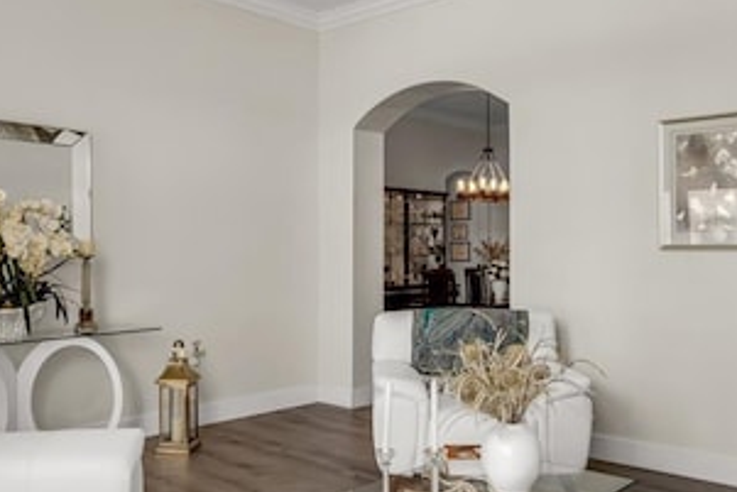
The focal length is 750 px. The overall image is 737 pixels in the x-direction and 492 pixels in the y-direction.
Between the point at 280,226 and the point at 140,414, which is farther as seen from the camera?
the point at 280,226

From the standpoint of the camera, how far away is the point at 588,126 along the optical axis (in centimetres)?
429

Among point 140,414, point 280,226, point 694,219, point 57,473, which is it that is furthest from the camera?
point 280,226

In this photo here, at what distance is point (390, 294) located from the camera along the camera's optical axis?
9.08 metres

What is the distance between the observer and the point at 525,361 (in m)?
2.44

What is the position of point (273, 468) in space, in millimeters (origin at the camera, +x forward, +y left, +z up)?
(4062, 512, -1194)

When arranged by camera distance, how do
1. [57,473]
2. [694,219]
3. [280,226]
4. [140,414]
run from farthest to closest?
[280,226], [140,414], [694,219], [57,473]

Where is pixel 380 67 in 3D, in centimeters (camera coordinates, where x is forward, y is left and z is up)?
(538, -9, 128)

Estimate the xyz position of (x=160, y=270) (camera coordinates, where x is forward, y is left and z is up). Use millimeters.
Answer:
(4791, 1319, -153)

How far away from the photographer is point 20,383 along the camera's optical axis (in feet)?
13.0

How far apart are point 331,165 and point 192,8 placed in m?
1.51

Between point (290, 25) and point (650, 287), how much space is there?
320 centimetres

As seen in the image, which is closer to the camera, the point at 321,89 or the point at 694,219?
the point at 694,219

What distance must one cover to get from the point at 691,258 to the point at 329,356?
9.17 feet

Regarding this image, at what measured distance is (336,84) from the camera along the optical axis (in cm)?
570

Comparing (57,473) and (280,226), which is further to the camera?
(280,226)

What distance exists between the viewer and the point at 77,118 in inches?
174

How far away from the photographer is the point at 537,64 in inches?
178

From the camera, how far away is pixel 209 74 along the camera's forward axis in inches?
200

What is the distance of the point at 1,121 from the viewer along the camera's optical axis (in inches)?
161

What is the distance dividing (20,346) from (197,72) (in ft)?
6.75

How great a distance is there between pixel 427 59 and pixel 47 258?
8.87 ft

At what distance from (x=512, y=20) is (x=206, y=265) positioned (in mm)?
2529
